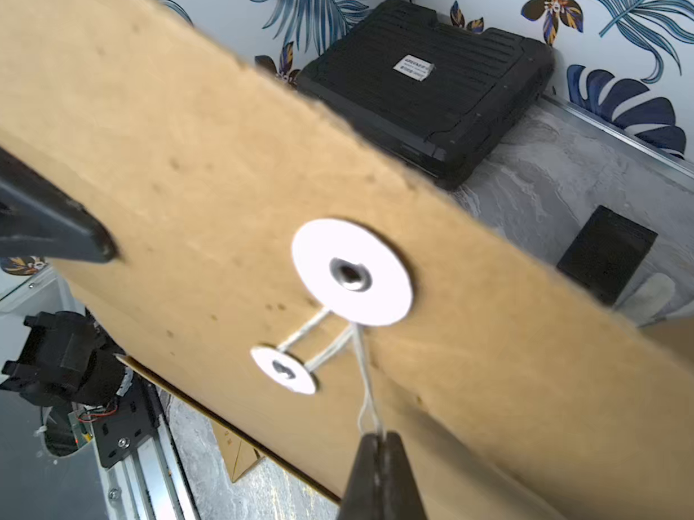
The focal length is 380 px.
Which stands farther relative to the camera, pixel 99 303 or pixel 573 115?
pixel 573 115

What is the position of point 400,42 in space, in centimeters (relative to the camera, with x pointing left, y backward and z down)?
(-9.8, -65.3, -36.3)

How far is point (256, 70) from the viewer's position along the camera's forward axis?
0.05 m

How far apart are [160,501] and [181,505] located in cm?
2.8

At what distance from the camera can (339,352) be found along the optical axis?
0.10 m

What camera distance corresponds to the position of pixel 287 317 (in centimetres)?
10.0

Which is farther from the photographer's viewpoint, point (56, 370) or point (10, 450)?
point (10, 450)

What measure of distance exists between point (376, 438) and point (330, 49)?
0.73m

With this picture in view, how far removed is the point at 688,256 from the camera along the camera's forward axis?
425 millimetres

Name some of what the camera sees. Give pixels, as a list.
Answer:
- string (364,377)

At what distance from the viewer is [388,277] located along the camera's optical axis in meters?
0.07

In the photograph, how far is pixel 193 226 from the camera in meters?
0.09

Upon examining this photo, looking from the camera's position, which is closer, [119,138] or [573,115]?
[119,138]

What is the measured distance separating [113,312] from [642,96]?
66.1 centimetres

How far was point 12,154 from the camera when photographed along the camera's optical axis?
112 mm

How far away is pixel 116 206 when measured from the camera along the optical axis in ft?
0.33

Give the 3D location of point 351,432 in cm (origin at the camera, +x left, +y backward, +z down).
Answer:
(-0.3, -14.5, 6.0)

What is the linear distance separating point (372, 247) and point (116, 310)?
0.17 meters
